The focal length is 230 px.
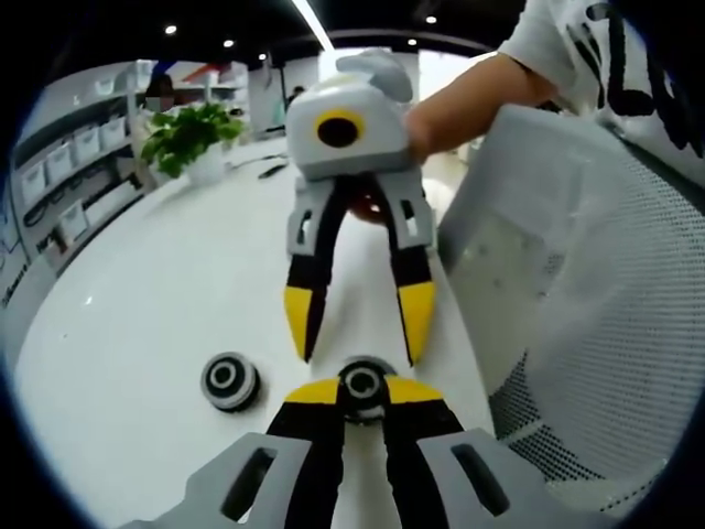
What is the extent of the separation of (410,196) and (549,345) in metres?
0.163

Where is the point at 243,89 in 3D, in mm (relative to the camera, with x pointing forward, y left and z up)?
(2690, 1908, 3029)

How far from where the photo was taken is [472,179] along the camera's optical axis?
226 mm

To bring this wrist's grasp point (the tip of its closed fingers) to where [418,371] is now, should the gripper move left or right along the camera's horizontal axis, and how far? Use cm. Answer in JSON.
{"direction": "right", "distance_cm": 3.6}

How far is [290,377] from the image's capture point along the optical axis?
0.143 metres

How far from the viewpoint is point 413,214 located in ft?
0.471

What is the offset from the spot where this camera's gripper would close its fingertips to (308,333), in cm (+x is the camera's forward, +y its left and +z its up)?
(2.7, 3.5, 1.9)

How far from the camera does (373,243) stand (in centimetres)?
26.8

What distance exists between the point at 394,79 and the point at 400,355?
0.592ft

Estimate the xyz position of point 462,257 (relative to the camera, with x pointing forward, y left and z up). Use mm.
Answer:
(244, -116, 16)

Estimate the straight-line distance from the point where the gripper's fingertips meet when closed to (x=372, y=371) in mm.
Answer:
11

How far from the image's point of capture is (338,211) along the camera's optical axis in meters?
0.172

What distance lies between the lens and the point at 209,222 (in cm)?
35.9

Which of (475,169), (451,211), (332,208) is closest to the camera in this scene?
(332,208)

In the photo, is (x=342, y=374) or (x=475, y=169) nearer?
(x=342, y=374)

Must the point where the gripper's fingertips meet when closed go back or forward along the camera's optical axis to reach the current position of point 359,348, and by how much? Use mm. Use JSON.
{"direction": "forward", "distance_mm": 46}

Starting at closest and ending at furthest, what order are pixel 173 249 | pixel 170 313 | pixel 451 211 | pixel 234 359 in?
pixel 234 359 → pixel 170 313 → pixel 451 211 → pixel 173 249

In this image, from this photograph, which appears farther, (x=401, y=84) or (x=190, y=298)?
(x=190, y=298)

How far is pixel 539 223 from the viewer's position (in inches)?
6.17

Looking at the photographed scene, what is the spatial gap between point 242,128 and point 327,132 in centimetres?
68.9

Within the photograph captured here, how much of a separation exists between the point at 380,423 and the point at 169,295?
10.28 inches

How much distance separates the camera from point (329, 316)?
0.186 meters

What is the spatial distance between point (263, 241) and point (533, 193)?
12.10 inches

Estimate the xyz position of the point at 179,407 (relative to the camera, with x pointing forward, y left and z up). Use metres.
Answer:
(0.114, 0.134, -0.101)

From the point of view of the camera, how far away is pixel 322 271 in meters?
0.151

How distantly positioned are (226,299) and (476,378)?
227 mm

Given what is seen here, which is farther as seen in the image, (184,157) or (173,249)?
(184,157)
